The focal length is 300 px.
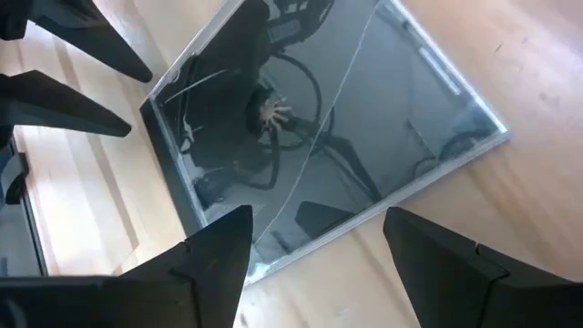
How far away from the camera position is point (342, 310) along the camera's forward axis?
0.117 m

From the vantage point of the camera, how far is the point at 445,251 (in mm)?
71

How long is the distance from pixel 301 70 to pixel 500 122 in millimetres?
76

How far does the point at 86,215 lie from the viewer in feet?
0.740

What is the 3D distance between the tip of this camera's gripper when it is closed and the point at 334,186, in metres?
0.014

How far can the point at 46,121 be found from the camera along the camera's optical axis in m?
0.164

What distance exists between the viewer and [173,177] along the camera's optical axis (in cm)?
17.1

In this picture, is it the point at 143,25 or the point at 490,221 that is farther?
the point at 143,25

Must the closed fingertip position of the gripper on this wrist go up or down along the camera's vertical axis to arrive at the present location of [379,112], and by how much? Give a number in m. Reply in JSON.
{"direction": "up", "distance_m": 0.038}

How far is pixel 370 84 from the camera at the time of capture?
111 mm

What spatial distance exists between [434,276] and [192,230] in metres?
0.127

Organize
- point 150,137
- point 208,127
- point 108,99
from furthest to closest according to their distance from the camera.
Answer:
point 108,99 → point 150,137 → point 208,127

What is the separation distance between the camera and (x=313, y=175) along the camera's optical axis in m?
0.121

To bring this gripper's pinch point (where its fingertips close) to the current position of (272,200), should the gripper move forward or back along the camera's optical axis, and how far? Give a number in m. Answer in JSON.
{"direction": "forward", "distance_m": 0.022}

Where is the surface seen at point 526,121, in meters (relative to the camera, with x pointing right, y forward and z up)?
(0.071, 0.090, 0.014)

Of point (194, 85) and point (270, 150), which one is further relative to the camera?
point (194, 85)

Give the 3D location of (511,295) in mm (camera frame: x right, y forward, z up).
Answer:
(39, 53, -23)

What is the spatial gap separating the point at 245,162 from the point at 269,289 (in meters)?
0.059

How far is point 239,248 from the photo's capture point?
0.087 metres

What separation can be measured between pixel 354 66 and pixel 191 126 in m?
0.095

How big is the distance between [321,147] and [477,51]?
0.206ft

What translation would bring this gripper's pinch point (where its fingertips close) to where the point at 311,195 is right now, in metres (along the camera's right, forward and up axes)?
(-0.003, 0.012, 0.006)

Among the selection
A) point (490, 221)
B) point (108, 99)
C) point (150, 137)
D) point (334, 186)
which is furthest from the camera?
point (108, 99)

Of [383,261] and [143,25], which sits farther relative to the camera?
[143,25]

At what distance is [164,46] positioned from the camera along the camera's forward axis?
0.184 meters

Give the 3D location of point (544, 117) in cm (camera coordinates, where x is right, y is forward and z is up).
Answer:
(7.5, 8.7, 1.5)

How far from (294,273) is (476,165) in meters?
0.082
